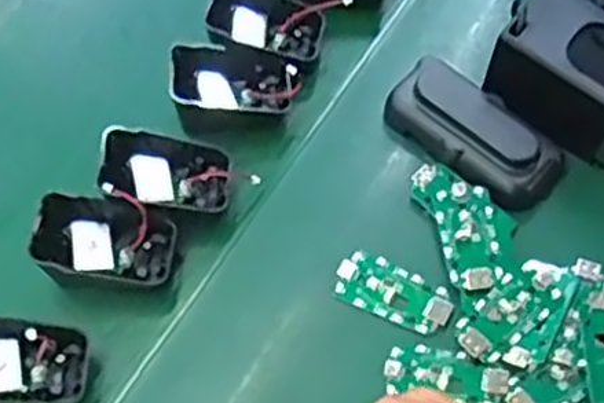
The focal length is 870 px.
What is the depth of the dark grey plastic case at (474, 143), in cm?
51.0
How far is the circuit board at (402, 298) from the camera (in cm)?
47.3
